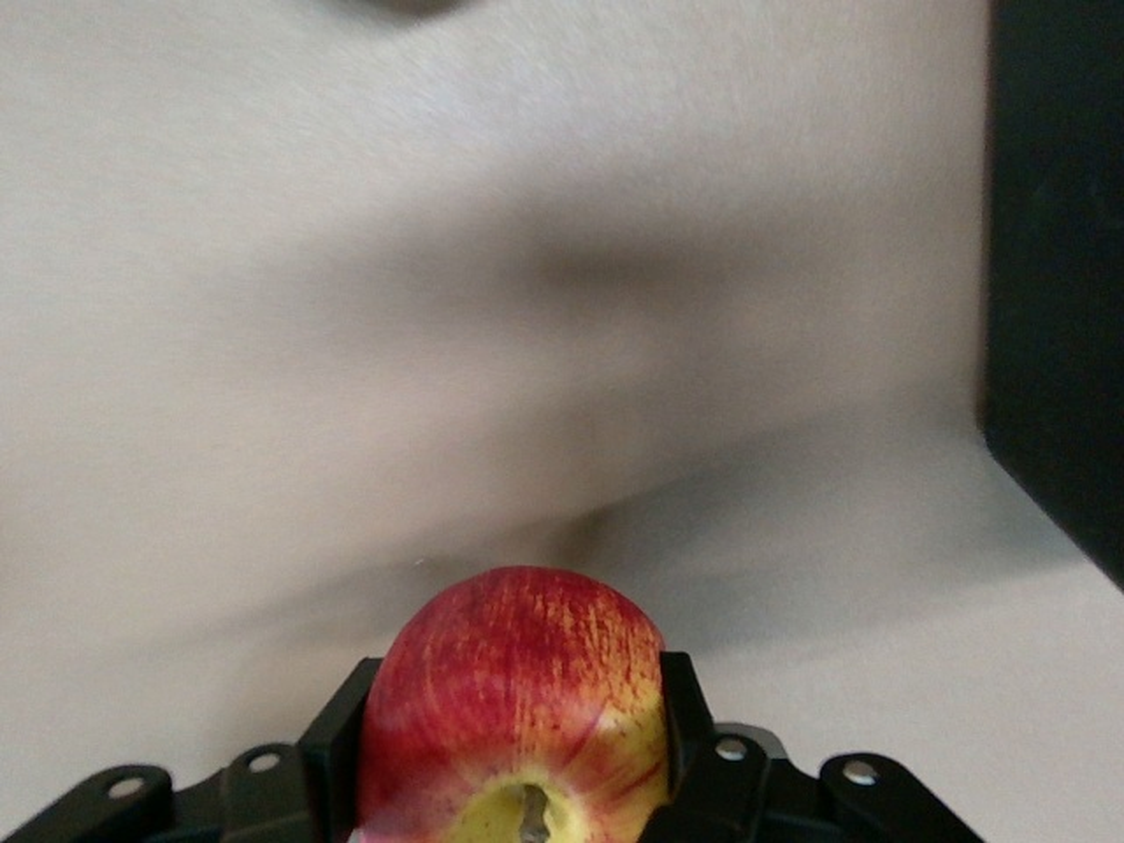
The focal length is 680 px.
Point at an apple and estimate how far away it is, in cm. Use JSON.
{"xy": [517, 727], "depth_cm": 13.1}
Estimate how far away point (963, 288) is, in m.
0.163
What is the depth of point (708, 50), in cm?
14.2
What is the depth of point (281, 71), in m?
0.142
